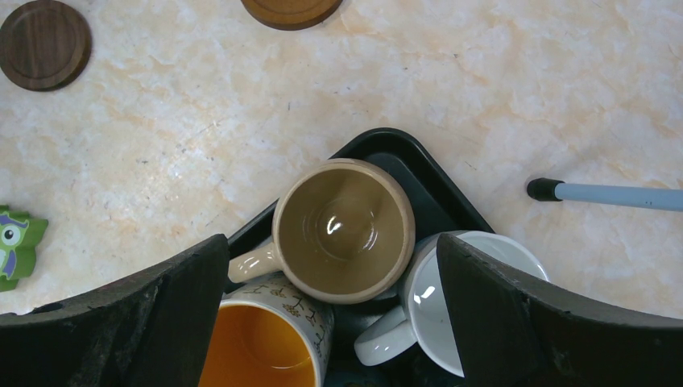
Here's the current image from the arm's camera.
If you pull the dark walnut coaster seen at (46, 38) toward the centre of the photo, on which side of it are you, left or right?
right

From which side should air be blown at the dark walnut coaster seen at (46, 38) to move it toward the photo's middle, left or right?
left

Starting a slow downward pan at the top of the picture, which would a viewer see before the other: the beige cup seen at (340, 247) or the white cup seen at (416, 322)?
the beige cup

